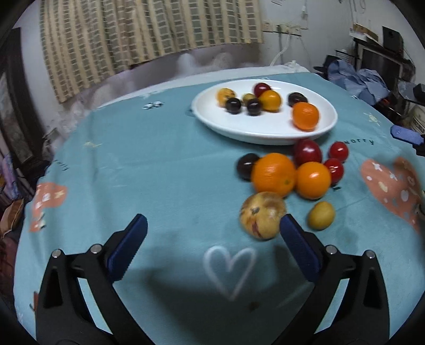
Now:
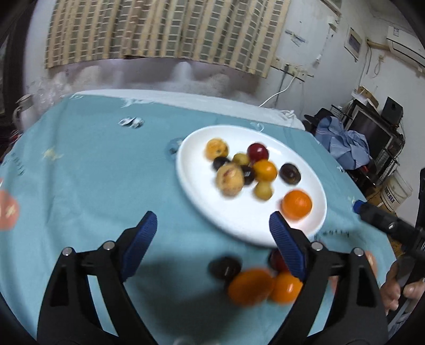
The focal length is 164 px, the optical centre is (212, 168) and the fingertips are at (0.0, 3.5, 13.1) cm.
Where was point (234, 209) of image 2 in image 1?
[248, 123]
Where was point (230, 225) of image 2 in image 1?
[247, 133]
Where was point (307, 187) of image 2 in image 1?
[314, 103]
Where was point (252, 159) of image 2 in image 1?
[257, 95]
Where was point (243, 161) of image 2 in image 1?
[249, 97]
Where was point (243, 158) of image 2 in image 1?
[249, 96]
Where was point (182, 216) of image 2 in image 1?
[206, 143]
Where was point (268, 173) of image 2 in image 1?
[273, 99]
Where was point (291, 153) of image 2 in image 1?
[295, 86]
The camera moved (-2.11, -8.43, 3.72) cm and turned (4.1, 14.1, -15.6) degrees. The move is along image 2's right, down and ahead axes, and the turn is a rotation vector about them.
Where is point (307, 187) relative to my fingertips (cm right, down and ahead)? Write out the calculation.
Same point in image 1: (314, 103)
Lens distortion: too large to triangulate
Estimated depth ≈ 27.0 cm
Right of the camera ≈ 18.1 cm
Down from the camera ≈ 3.7 cm
From the fingertips = (right, down, depth) - fingertips = (18.1, 3.7, 27.0) - (0.0, 3.5, 13.1) = (18.1, 0.2, 13.9) cm
Is that point where the fingertips would close? no
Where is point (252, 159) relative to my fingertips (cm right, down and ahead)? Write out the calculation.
Same point in image 1: (257, 95)
Lens distortion: too large to triangulate
Estimated depth ≈ 27.9 cm
Right of the camera ≈ 7.0 cm
Down from the camera ≈ -1.6 cm
From the fingertips = (right, down, depth) - fingertips = (7.0, -1.6, 27.9) - (0.0, 3.5, 13.1) = (7.0, -5.1, 14.8) cm
Is that point where the fingertips would close? no
